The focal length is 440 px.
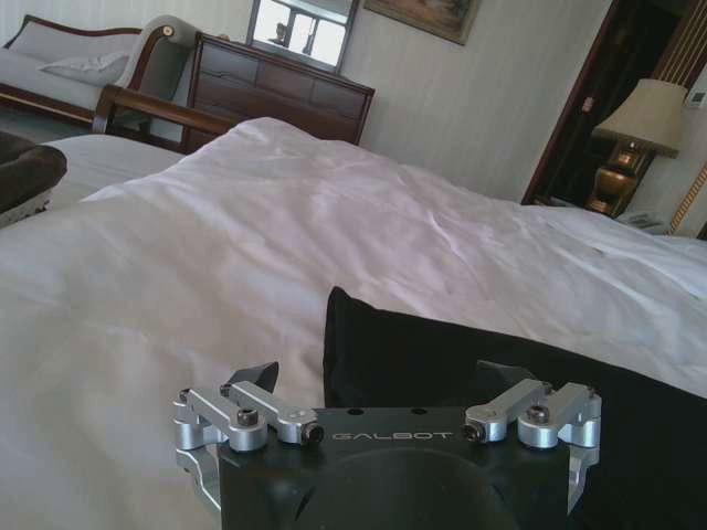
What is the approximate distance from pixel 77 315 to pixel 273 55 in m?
2.868

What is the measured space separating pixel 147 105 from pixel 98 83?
1.420 metres

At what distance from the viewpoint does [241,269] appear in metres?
0.369

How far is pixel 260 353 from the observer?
285 millimetres

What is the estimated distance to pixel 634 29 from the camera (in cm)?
309.9

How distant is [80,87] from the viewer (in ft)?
8.028

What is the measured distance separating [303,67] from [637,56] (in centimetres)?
243.2

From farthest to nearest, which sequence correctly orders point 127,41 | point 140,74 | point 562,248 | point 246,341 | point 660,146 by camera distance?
point 127,41, point 140,74, point 660,146, point 562,248, point 246,341

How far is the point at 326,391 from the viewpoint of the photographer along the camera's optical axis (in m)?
0.274

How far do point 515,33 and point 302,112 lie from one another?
1.739 metres

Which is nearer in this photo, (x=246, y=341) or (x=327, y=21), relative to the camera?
(x=246, y=341)

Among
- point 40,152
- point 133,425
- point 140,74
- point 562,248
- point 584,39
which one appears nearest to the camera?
point 133,425

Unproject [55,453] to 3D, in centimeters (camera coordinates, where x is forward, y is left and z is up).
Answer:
(16.1, 11.2, -6.8)

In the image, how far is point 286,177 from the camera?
80.3 cm

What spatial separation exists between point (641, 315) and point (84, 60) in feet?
9.988

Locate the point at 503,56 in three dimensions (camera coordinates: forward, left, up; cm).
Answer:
(327.0, -111.0, 161.6)

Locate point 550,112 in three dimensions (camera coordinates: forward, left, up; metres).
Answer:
(3.455, -1.550, 1.266)

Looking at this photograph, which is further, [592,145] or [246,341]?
[592,145]

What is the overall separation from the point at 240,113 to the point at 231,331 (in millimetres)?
2816

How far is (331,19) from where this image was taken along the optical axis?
305.8 centimetres

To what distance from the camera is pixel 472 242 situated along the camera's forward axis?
2.442ft

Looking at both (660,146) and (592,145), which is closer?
(660,146)

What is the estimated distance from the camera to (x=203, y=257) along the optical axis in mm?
358
